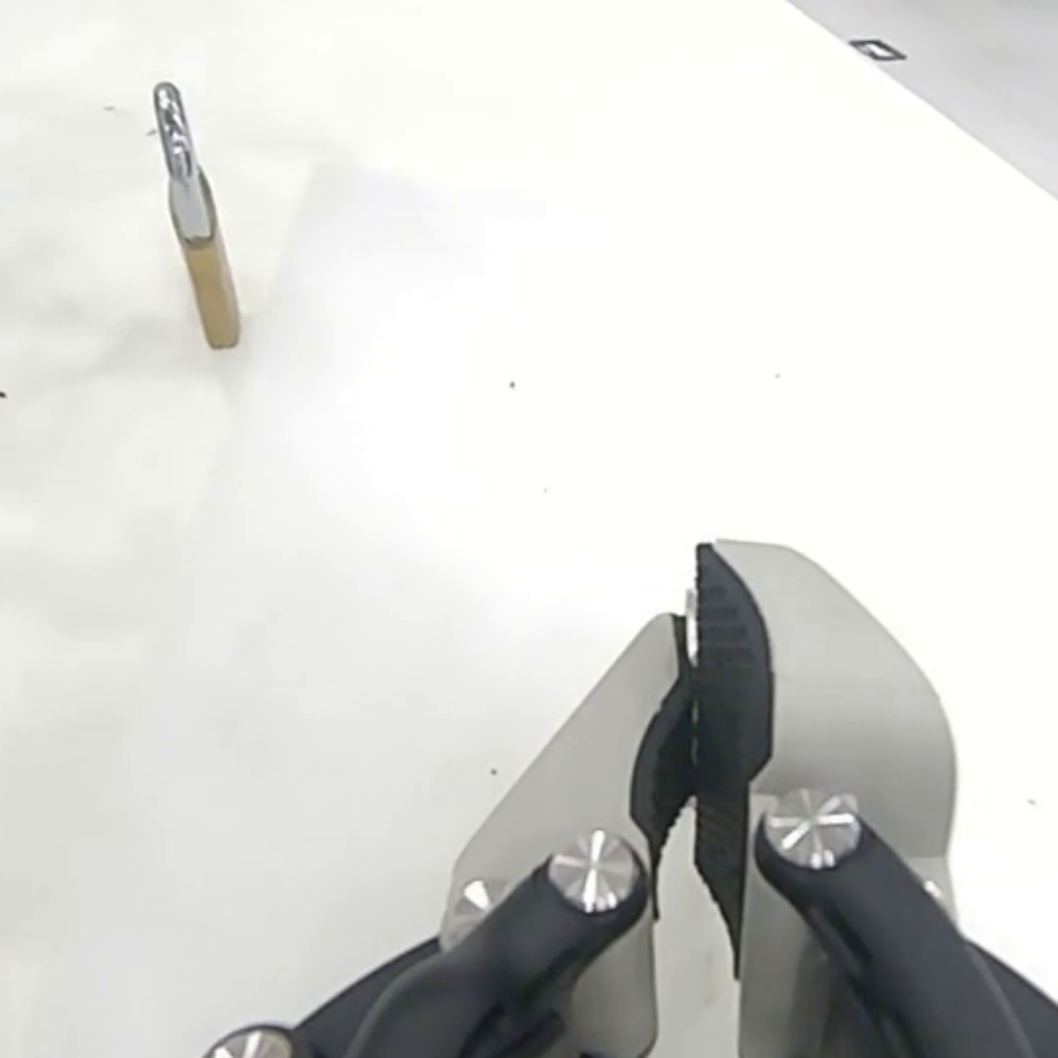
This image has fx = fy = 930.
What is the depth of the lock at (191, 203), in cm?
24.4
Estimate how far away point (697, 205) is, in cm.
36.6
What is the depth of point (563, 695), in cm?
21.6
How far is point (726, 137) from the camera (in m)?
0.407
